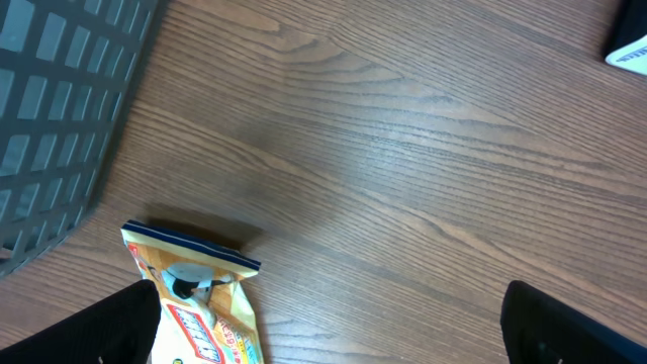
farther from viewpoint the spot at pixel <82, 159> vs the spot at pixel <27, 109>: the spot at pixel <82, 159>
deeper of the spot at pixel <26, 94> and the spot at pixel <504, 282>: the spot at pixel <504, 282>
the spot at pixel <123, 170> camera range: 33.8 cm
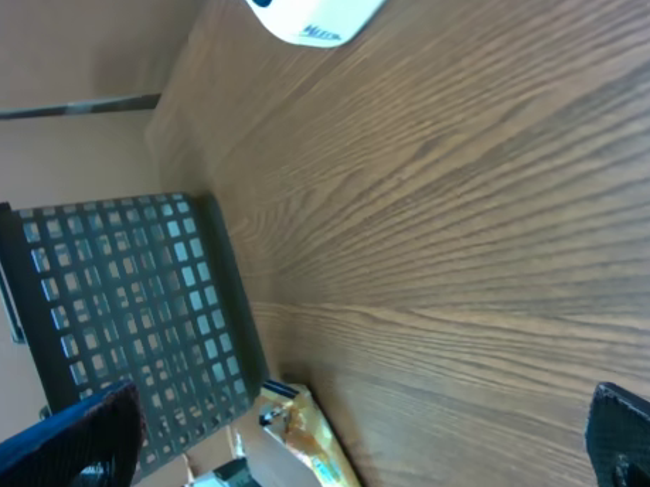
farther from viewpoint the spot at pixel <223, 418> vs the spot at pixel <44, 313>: the spot at pixel <223, 418>
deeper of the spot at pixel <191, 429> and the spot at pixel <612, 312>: the spot at pixel <191, 429>
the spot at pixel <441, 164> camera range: 29.7 cm
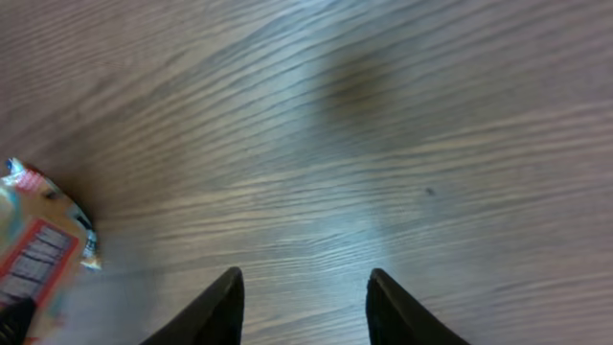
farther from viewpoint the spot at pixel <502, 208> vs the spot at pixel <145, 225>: the spot at pixel <145, 225>
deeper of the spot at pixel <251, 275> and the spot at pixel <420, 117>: the spot at pixel <251, 275>
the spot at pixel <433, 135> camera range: 24.9 cm
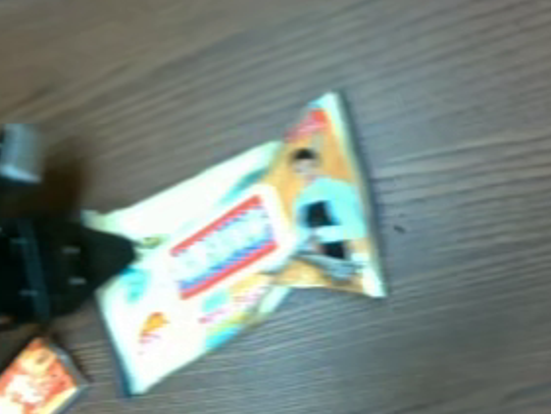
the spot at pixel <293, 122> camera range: 46.4 cm
